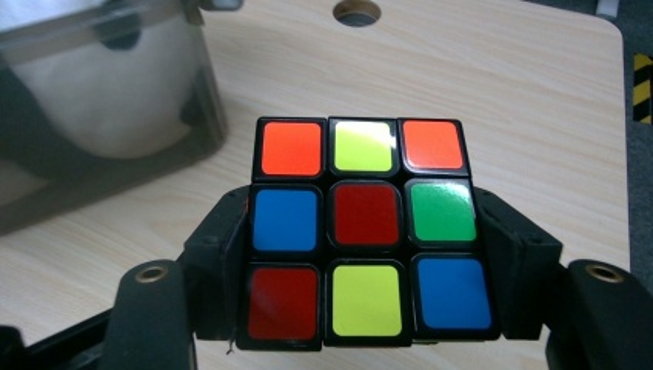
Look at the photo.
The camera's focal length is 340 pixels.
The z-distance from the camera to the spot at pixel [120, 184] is 23 cm.
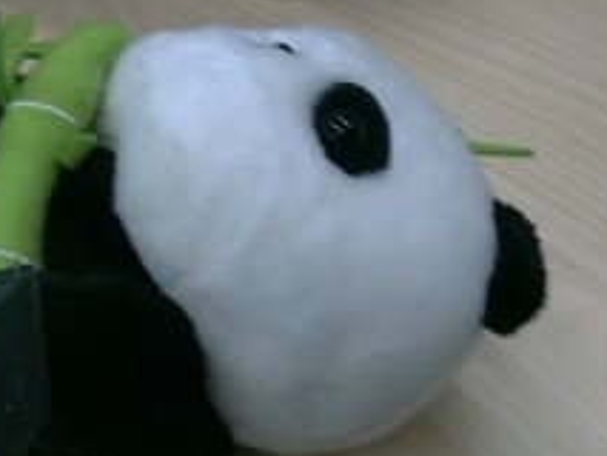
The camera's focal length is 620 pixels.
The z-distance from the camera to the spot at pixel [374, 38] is 32 cm.
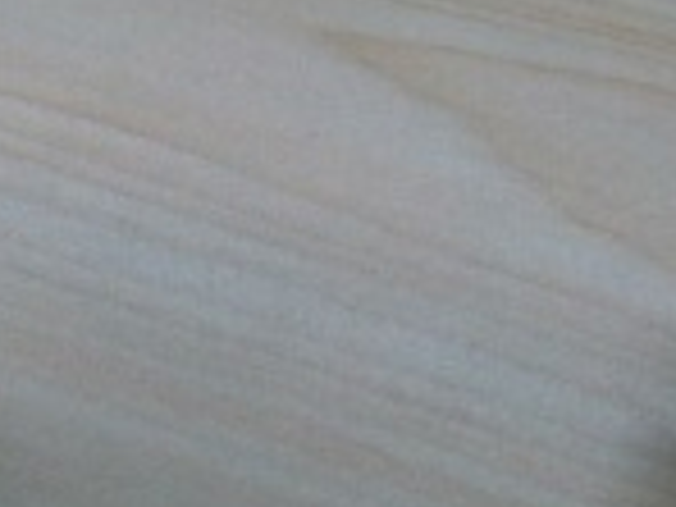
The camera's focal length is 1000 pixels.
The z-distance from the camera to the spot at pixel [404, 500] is 10 cm.
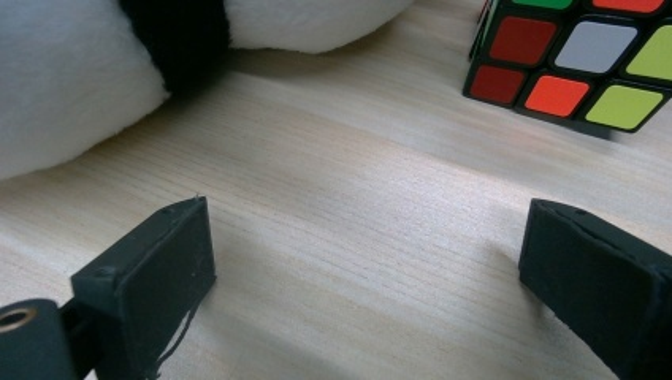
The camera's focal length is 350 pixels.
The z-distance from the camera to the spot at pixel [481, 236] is 10 cm.
